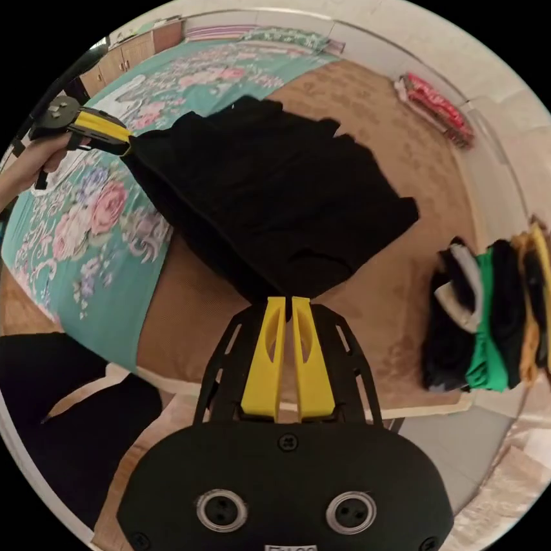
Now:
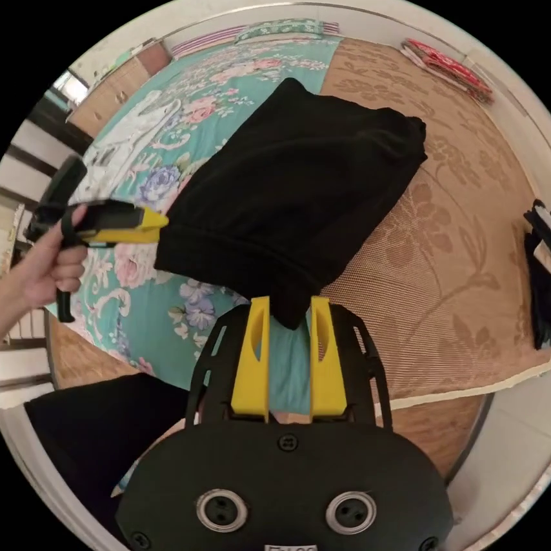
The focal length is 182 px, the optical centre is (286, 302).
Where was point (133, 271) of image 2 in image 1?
[62, 247]
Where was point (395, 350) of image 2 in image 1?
[195, 344]
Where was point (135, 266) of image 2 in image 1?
[64, 244]
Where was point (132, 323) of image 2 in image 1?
[54, 286]
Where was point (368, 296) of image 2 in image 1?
[182, 296]
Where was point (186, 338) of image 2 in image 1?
[78, 303]
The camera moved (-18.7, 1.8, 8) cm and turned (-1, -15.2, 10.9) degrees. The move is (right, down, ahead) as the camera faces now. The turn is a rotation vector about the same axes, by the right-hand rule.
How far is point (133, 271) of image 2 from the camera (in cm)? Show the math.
Match in image 1: (62, 247)
Lens distortion: too large to triangulate
Depth by eye ≈ 24.3 cm
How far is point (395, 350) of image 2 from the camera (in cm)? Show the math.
Match in image 1: (195, 344)
Lens distortion: too large to triangulate
Depth by eye ≈ 19.7 cm
